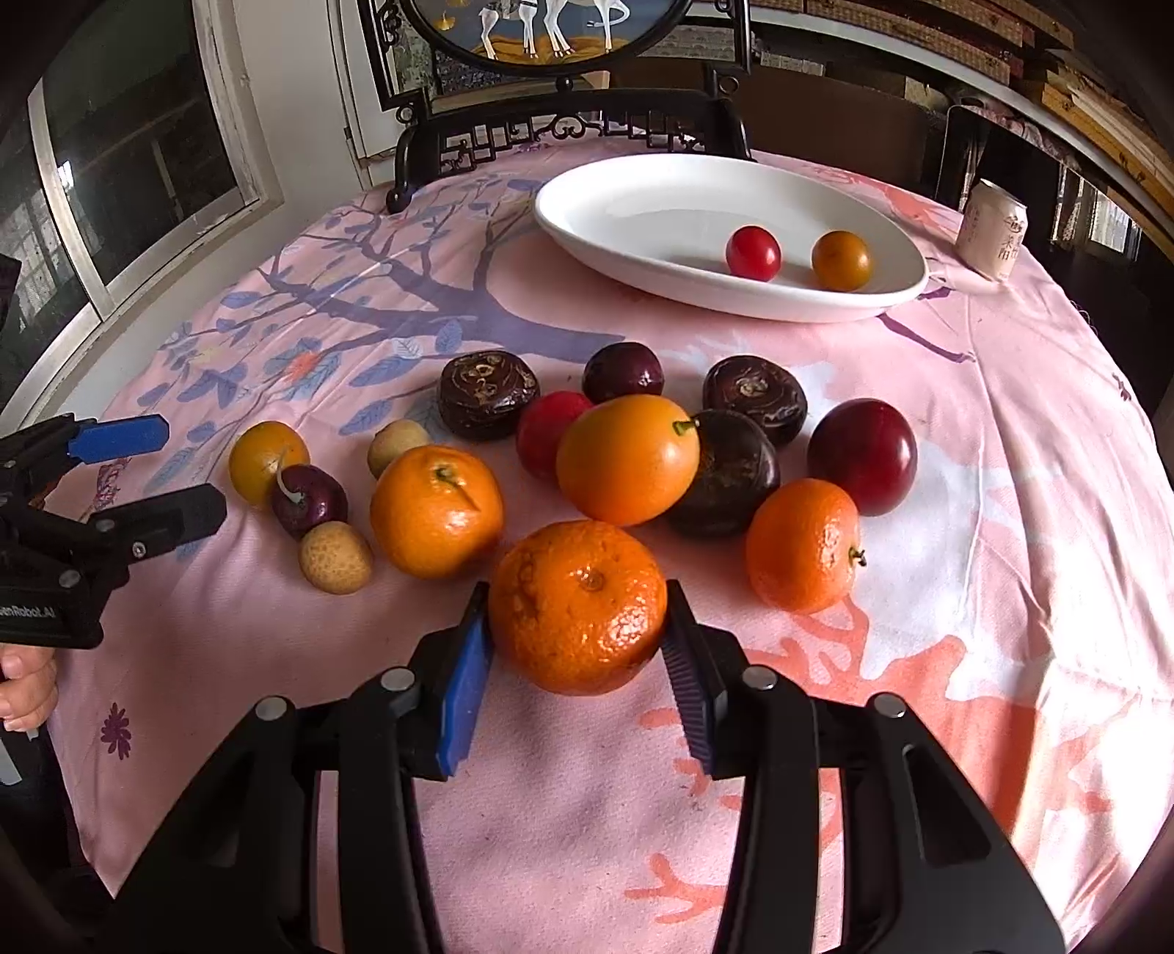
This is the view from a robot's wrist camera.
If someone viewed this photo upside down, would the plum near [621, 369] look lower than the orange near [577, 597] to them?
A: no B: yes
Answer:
B: yes
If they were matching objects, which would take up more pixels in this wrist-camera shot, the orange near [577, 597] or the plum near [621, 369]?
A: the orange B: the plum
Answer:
A: the orange
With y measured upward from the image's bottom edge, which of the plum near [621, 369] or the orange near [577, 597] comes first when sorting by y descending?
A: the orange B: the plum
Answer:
B: the plum
